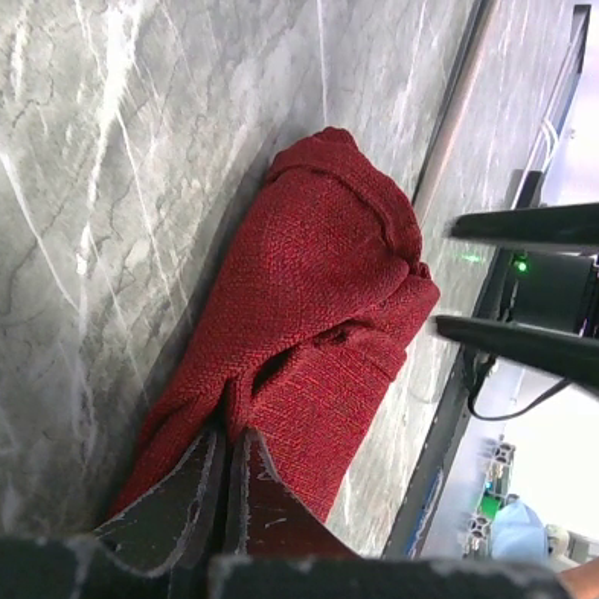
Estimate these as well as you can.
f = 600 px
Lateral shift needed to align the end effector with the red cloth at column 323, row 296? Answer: 0.8in right, more or less.
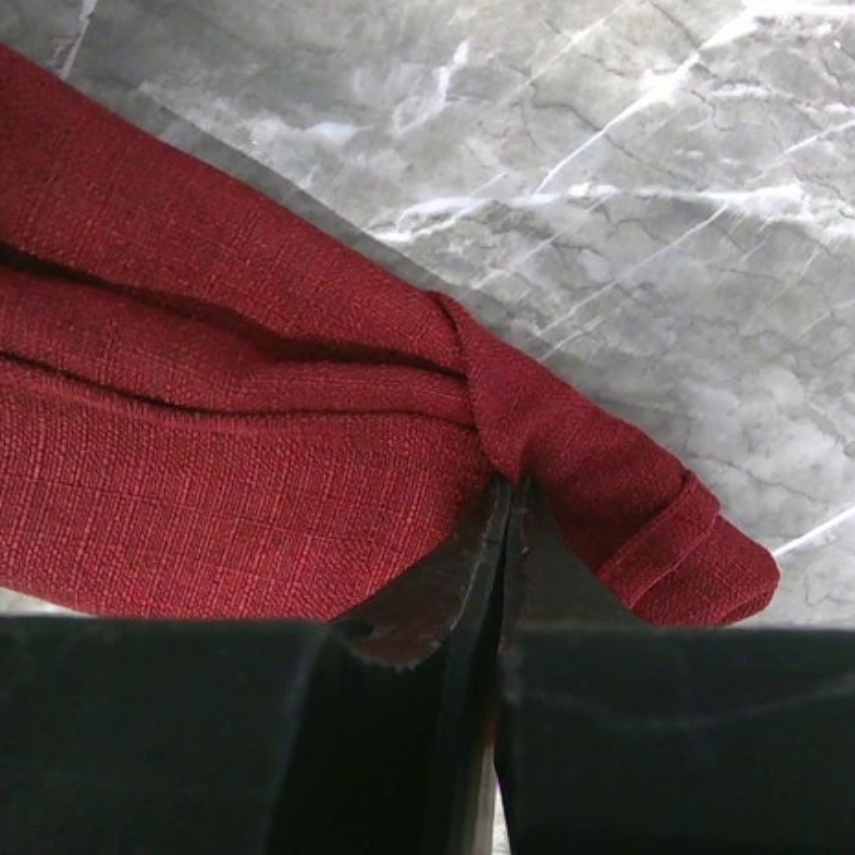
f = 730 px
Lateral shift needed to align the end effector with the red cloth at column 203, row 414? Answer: 2.2in left, more or less.
